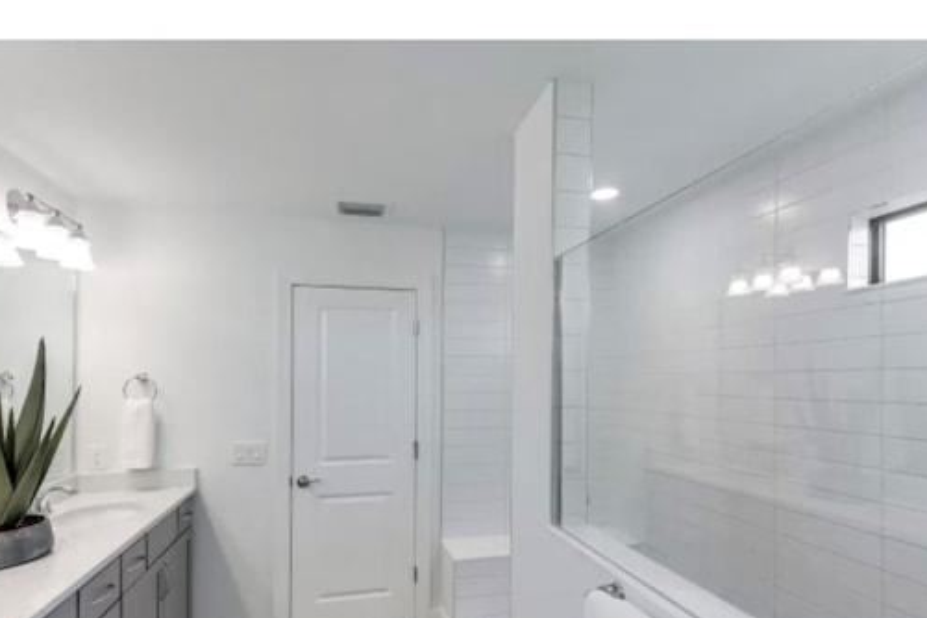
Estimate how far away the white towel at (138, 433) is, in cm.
303.3
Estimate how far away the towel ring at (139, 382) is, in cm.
317.4
